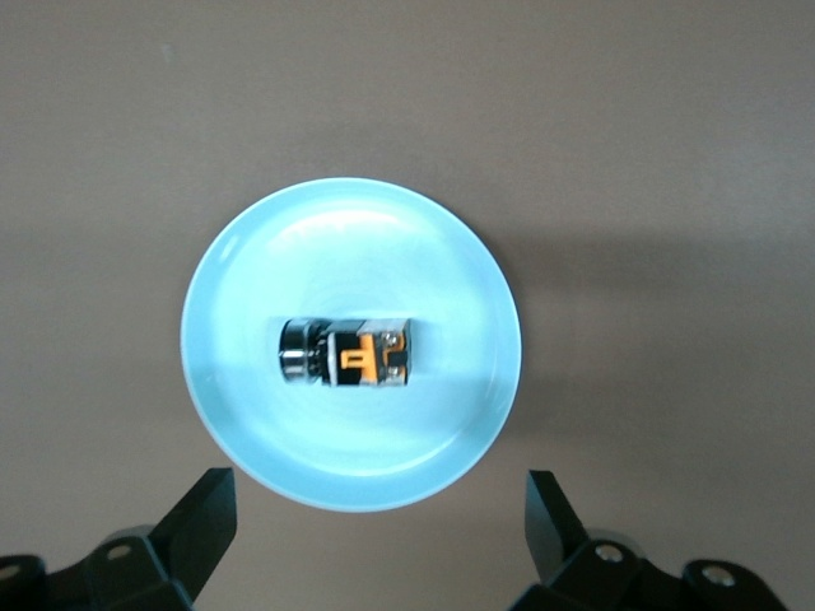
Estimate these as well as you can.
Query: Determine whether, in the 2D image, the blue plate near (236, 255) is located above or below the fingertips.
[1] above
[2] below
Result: 1
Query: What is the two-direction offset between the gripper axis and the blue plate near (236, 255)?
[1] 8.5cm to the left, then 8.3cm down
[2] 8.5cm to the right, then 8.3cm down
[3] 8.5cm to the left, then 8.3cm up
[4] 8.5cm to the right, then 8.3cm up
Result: 3
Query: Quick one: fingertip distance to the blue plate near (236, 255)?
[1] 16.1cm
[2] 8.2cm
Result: 1
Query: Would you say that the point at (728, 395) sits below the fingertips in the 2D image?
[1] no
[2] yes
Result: 1
